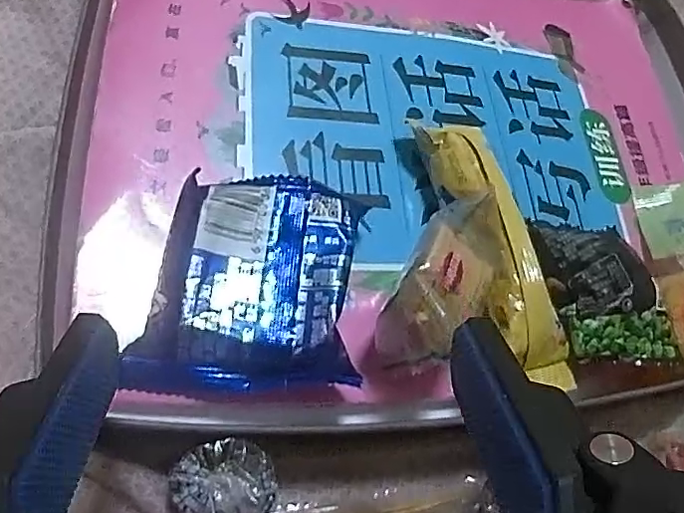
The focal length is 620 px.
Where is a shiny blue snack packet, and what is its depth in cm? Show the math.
Position in the image: (257, 284)
Edges: (241, 392), (257, 177)
Size in the image = √((257 − 241)² + (392 − 177)²) = 216 px
True size ≈ 6.5 cm
Distance = focal length × true size / size in the image = 620 × 6.5 / 216 = 18.7 cm
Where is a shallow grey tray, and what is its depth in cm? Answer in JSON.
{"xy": [85, 77], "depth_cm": 20.6}
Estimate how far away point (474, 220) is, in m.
0.182
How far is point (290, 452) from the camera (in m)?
0.172
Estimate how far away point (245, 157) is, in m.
0.224
